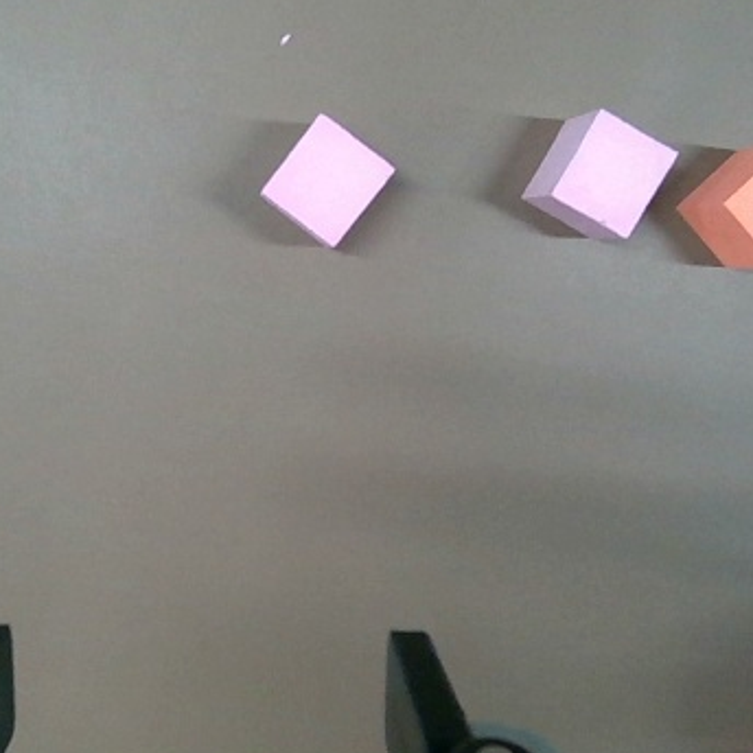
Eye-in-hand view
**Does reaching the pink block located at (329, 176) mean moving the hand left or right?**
Right, I think.

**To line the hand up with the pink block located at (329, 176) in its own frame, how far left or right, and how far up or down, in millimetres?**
It's 59 millimetres right and 152 millimetres up.

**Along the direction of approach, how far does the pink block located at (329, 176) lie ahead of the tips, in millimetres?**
391 millimetres more.

